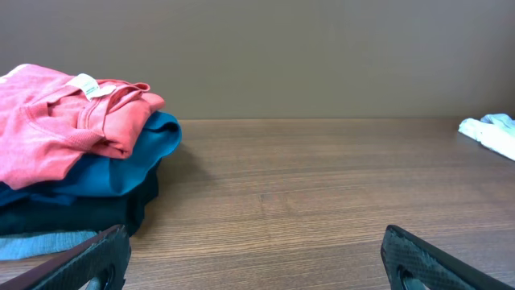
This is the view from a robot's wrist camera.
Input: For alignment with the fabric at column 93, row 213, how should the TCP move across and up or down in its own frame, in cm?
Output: Left by 16.5 centimeters, then down by 10.4 centimeters.
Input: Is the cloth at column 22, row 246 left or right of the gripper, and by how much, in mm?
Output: Left by 245 millimeters.
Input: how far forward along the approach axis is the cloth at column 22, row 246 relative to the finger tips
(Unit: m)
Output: 0.125 meters.
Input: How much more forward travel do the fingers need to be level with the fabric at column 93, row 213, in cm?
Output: 13.3 centimeters.
